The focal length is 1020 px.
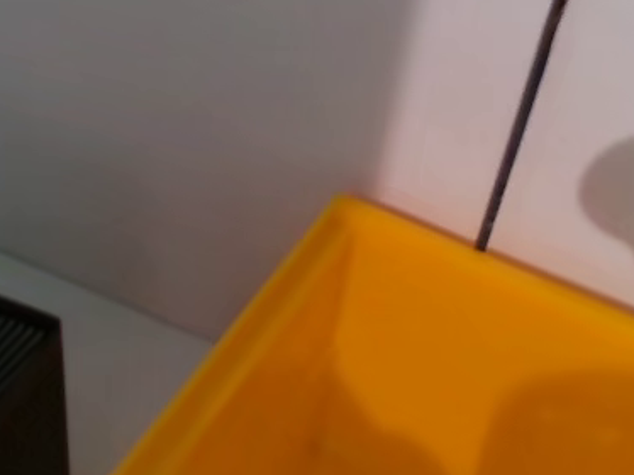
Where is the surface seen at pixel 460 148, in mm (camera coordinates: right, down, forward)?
(47, -29, 336)

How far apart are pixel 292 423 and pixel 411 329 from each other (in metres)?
0.052

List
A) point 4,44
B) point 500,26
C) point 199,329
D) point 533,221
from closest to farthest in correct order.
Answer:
point 500,26 < point 533,221 < point 4,44 < point 199,329

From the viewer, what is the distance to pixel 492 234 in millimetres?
353

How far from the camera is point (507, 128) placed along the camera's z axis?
32.5cm

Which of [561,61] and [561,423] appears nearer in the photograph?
[561,61]

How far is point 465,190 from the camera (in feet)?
1.136

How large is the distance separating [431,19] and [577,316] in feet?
0.333

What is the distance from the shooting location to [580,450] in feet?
1.152

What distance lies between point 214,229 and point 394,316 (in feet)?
0.295

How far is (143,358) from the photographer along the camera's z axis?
17.52 inches

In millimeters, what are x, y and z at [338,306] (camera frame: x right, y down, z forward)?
(7, 24, 354)

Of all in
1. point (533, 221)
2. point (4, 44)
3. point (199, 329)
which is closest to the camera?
point (533, 221)

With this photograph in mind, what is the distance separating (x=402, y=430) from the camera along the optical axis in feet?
1.275

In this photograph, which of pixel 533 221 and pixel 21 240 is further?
pixel 21 240

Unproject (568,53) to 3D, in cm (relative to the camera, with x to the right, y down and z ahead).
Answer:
(7.3, -5.4, 30.2)

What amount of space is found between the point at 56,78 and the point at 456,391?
18.8 centimetres

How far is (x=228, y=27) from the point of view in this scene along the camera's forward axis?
0.342 metres

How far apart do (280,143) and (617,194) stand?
0.116 metres

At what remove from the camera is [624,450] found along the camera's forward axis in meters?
0.337

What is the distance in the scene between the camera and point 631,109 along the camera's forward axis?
0.305 meters

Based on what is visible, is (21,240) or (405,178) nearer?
(405,178)

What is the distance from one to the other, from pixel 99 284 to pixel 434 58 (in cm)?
21.0
